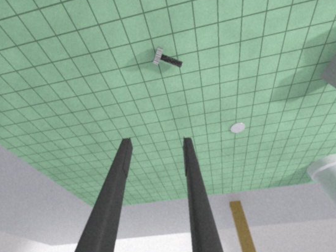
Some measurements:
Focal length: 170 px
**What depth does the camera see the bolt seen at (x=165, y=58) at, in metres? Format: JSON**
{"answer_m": 0.189}

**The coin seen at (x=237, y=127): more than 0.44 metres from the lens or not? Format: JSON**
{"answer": false}

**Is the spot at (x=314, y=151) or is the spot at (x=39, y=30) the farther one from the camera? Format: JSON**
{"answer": "spot at (x=314, y=151)"}

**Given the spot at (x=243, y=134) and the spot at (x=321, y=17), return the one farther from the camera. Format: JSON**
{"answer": "spot at (x=243, y=134)"}

